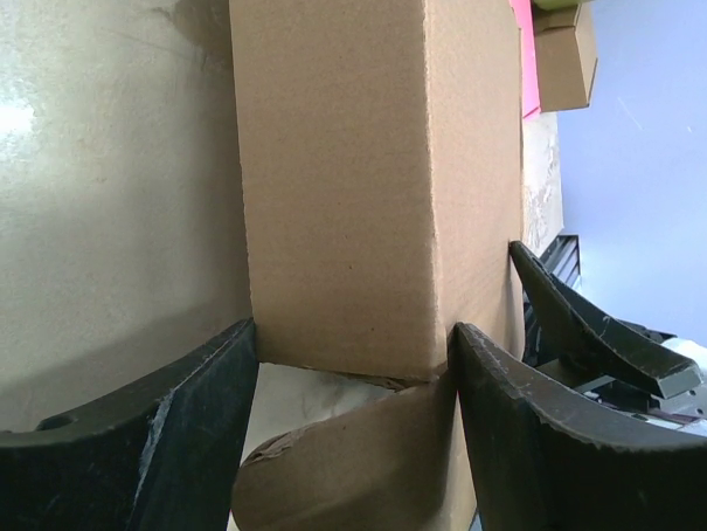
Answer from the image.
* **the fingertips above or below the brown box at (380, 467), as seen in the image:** above
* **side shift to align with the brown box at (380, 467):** 0.3 in to the right
